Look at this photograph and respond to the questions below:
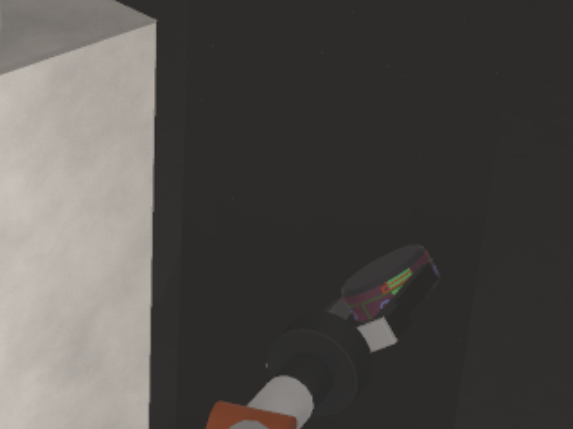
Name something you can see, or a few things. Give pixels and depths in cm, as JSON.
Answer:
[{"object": "can", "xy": [383, 280], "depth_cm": 134.8}]

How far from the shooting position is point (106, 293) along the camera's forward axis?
0.88 m

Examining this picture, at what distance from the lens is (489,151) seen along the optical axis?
2347mm

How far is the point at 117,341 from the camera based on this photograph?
905 millimetres

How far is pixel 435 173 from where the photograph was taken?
2.37m

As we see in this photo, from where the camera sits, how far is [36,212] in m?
0.81
